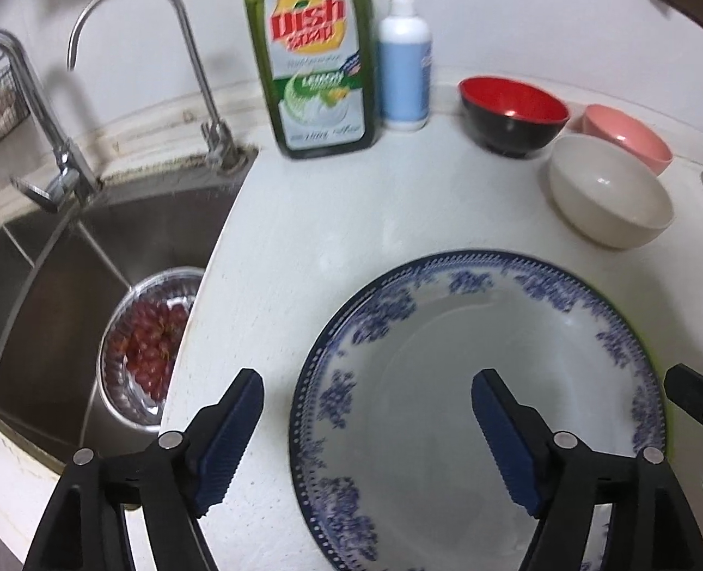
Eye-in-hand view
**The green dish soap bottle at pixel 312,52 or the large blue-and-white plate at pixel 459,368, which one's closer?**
the large blue-and-white plate

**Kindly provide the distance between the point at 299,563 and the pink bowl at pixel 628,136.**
509 mm

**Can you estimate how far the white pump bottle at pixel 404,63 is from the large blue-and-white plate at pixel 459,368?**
269 mm

